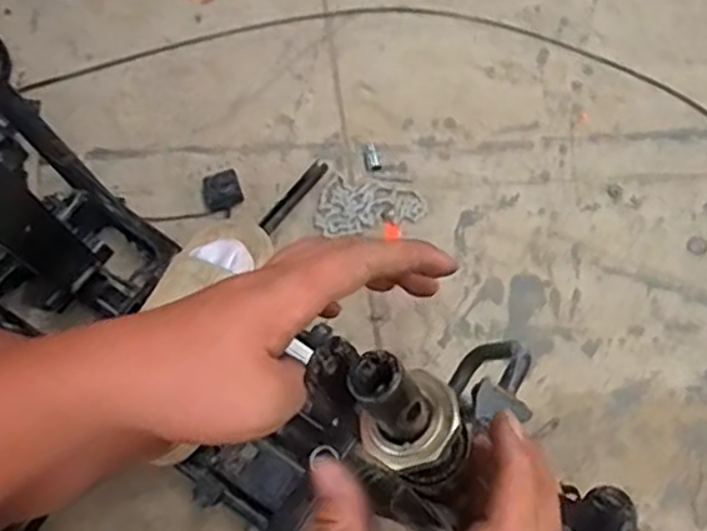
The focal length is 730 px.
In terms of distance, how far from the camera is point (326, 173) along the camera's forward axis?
1.03 m

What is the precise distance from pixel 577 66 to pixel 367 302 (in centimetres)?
51.1

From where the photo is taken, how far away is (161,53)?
1126mm

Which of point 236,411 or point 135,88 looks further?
point 135,88

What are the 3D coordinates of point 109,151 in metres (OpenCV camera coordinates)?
(-0.356, -0.169, 1.071)

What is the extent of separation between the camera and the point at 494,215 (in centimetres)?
102.2

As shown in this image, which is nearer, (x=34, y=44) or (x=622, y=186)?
(x=622, y=186)

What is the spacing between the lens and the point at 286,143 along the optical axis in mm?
1075

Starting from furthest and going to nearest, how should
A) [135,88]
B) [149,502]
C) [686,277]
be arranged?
1. [135,88]
2. [686,277]
3. [149,502]

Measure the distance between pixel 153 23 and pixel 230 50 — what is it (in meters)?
0.13

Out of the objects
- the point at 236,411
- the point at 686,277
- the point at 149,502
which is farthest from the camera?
the point at 686,277

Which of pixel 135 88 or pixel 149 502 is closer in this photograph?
pixel 149 502

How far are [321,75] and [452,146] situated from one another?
0.24 m

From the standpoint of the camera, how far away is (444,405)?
0.33 meters

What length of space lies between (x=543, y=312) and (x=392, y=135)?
0.34m

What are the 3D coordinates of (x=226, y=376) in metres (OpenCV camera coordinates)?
(-0.052, 0.045, 0.306)

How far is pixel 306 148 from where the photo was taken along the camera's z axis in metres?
1.07

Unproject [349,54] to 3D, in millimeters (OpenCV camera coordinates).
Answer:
(-6, -336, 1137)

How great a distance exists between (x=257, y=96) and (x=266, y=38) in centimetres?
11.7

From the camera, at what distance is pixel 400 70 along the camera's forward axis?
111.7 cm

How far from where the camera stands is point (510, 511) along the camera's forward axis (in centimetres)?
28.3

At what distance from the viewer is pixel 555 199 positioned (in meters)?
1.03

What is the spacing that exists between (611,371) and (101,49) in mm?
886
